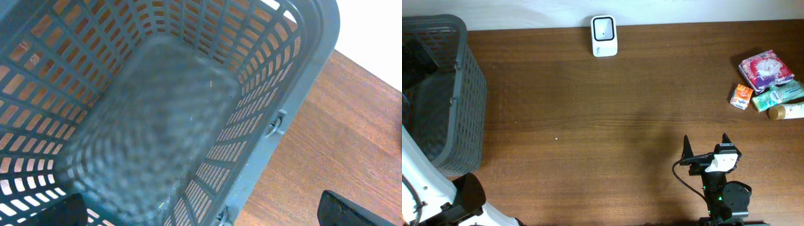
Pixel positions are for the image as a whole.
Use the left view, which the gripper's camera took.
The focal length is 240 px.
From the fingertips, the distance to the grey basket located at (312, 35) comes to 22.1 centimetres.
